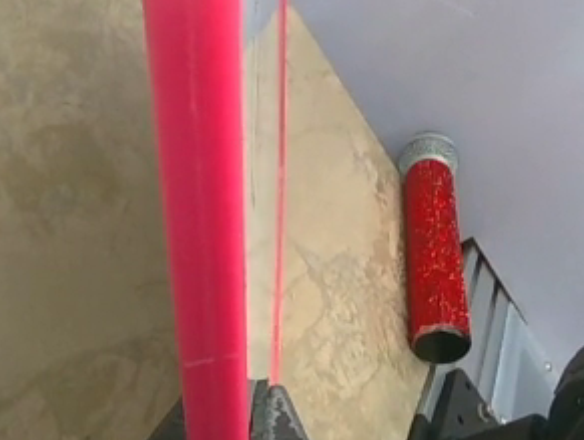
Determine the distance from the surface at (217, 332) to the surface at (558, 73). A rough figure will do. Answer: about 62 cm
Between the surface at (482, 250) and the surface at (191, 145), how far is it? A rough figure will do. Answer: about 68 cm
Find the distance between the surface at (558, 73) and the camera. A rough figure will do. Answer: about 64 cm
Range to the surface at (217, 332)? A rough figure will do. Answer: about 8 cm
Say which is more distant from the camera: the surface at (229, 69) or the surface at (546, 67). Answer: the surface at (546, 67)
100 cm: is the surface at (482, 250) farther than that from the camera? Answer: no
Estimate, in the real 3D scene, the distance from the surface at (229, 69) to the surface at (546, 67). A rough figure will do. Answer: about 62 cm
